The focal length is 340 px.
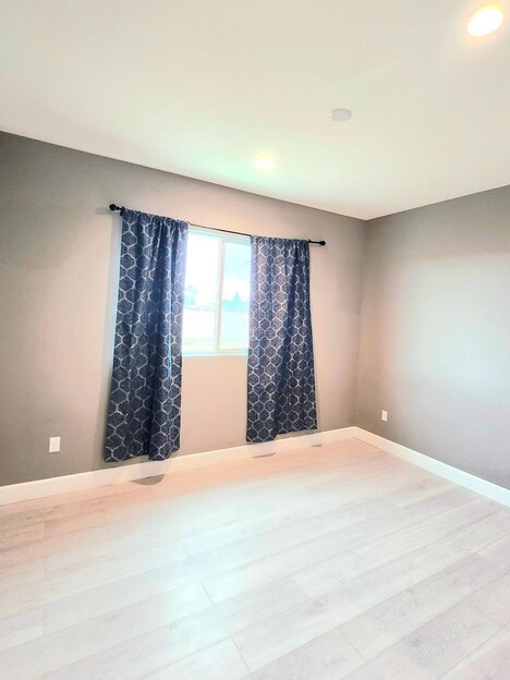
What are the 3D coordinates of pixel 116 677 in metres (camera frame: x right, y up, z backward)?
(-0.50, -1.22, -1.47)

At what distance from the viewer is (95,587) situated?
1.89 m

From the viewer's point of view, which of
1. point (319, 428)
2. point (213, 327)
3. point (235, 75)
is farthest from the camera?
point (319, 428)

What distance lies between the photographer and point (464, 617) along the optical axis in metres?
1.71

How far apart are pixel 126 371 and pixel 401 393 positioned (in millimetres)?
2628

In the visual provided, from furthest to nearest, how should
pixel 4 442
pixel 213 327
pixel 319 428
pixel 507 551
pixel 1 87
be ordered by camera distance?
pixel 319 428 → pixel 213 327 → pixel 4 442 → pixel 507 551 → pixel 1 87

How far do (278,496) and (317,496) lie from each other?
0.30 m

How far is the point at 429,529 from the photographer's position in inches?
93.0

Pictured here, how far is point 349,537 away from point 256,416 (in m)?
1.39

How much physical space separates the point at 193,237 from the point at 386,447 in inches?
114

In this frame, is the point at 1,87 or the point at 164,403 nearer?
the point at 1,87

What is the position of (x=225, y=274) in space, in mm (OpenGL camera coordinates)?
(-268, 665, -3247)

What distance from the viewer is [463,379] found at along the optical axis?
116 inches

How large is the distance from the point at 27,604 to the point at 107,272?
6.46ft

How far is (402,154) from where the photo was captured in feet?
7.12

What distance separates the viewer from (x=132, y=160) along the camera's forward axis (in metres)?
2.65

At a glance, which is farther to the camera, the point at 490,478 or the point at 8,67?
the point at 490,478

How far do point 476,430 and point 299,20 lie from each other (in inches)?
123

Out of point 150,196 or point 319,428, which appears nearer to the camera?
point 150,196

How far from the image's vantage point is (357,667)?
4.87 ft

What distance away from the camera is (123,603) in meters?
1.80

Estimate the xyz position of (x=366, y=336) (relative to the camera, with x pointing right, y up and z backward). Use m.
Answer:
(1.32, 0.08, -3.91)

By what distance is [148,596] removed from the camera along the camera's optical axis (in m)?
1.84
